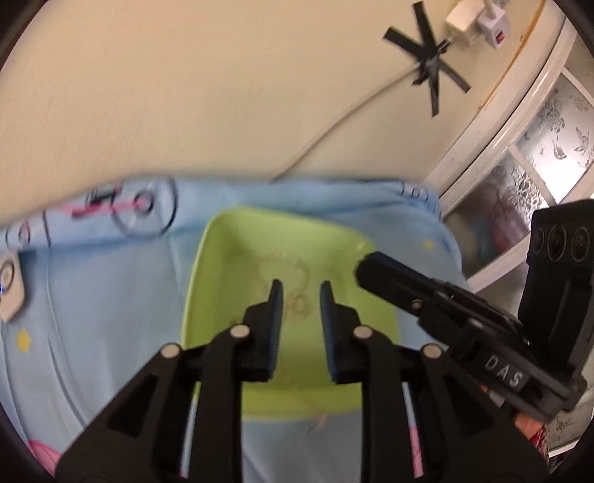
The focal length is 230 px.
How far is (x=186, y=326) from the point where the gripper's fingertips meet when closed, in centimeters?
7.9

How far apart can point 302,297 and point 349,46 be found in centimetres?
25.7

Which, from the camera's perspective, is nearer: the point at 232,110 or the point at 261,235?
the point at 232,110

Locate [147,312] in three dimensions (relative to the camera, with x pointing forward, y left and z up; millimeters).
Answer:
(163, 135, -68)

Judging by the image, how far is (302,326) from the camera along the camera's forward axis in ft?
0.70

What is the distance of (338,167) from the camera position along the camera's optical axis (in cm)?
31.4

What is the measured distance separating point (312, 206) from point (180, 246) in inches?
6.48

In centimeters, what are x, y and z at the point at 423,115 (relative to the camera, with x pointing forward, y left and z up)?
(28.1, -19.1, 18.7)

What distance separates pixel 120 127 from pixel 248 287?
0.19m

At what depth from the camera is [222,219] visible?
0.20m

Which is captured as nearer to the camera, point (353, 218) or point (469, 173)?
point (353, 218)

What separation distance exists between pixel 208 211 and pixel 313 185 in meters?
0.14

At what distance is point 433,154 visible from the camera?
1.298ft

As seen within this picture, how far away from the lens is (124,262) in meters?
0.17

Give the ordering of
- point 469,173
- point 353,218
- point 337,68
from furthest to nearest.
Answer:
point 469,173
point 353,218
point 337,68

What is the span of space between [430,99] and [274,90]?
0.784ft

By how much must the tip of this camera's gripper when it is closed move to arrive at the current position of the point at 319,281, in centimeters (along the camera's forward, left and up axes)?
(11.6, -2.2, -1.4)

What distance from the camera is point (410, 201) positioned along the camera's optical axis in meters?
0.39

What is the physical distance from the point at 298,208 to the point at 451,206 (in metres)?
0.43

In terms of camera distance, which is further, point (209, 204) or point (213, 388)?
point (209, 204)

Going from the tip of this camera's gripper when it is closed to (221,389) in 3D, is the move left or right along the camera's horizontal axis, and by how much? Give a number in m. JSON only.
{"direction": "left", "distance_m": 0.021}

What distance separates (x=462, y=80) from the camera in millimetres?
231

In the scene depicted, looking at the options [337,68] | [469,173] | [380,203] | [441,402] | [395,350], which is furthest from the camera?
[469,173]

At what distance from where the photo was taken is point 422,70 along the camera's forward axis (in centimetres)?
20.0

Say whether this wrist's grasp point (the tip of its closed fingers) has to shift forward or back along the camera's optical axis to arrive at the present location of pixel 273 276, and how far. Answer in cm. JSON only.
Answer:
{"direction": "forward", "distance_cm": 10.3}

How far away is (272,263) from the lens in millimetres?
240

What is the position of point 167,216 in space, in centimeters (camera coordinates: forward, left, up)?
(19.9, 13.0, 1.9)
